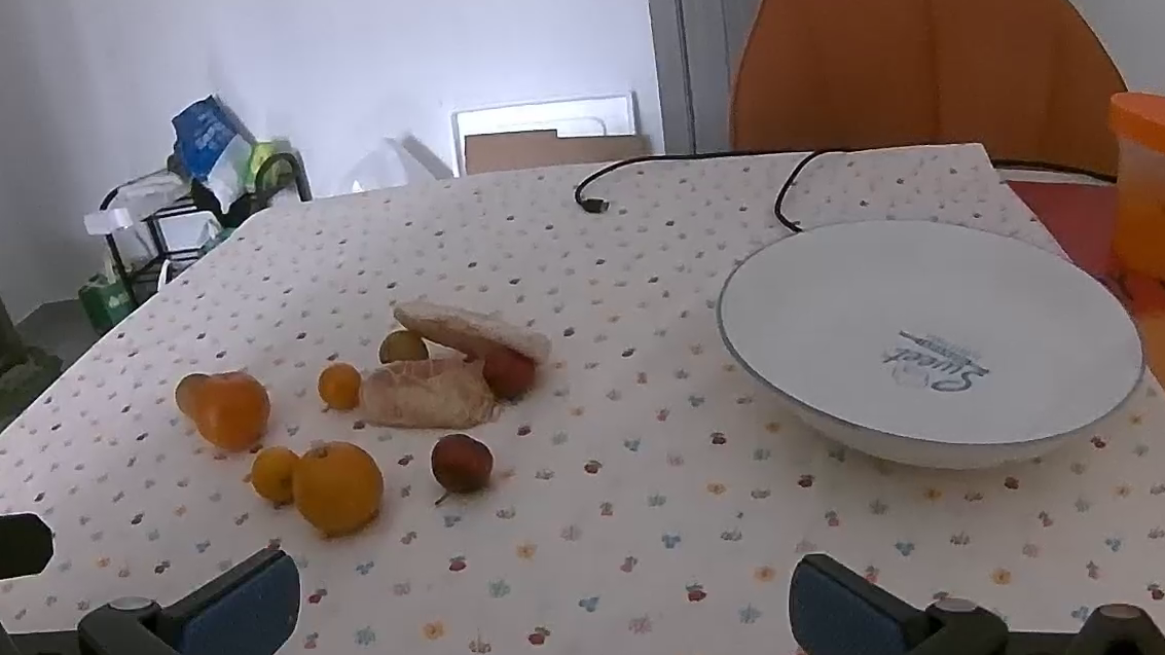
Query: Which way should I slide the crop box to centre the white bowl at (x=943, y=347), right or left?
A) right
B) left
Result: A
Query: If the large orange at (x=229, y=406) should be pushed toward the brown fruit at (x=464, y=463), do the fingers go on its right or left side in the camera image?
A) left
B) right
Result: A
Query: Which of the image's two halves, right or left, should you print if you want the large orange at (x=229, y=406) out of the print?
A) right
B) left
Result: A
